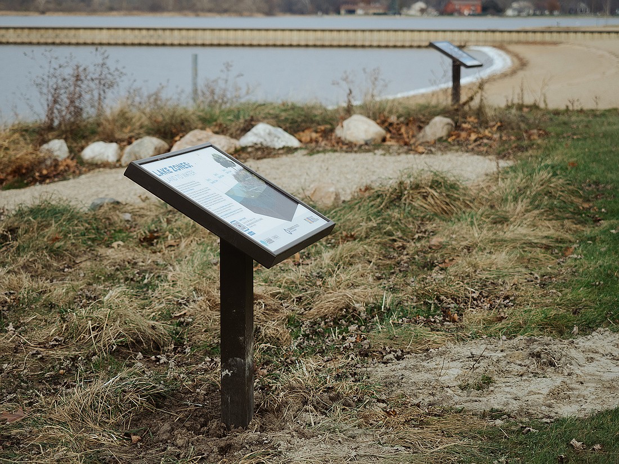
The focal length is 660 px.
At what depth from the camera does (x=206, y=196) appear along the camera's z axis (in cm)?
302

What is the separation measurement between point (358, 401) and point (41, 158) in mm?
7613

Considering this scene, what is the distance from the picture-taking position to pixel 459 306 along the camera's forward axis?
4918 mm

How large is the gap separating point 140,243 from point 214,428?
3420mm

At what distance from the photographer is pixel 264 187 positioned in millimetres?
3438

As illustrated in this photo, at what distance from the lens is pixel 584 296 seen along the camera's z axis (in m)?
4.83

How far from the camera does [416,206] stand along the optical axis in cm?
682

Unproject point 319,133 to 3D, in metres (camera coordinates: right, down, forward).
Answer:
(0.16, -1.63, 10.87)

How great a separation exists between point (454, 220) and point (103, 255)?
3365mm

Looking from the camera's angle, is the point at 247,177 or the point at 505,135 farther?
the point at 505,135

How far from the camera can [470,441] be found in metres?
3.16

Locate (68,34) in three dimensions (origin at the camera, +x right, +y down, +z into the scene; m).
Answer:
(-14.87, -12.22, 40.62)

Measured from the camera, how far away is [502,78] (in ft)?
76.0

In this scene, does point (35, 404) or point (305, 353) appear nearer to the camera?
point (35, 404)

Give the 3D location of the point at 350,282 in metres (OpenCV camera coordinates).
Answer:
(0.33, 0.40, 5.20)

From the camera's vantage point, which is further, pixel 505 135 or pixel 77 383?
pixel 505 135

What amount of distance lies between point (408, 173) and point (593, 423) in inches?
169

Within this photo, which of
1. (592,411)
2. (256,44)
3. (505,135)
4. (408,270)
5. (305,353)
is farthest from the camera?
(256,44)

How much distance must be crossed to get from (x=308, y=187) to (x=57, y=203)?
2.77m

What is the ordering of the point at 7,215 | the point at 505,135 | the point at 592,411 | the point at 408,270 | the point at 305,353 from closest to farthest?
the point at 592,411
the point at 305,353
the point at 408,270
the point at 7,215
the point at 505,135

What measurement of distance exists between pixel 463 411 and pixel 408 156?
6252 mm

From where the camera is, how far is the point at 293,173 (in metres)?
8.70

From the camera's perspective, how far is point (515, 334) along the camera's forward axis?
4.38 meters
